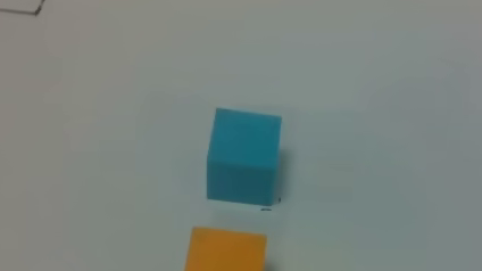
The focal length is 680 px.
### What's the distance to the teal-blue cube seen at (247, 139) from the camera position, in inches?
15.8 in

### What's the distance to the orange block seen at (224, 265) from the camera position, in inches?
14.0 in

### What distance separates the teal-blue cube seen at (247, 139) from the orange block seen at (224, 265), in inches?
3.4 in

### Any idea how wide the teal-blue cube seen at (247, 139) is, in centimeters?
4.1 cm

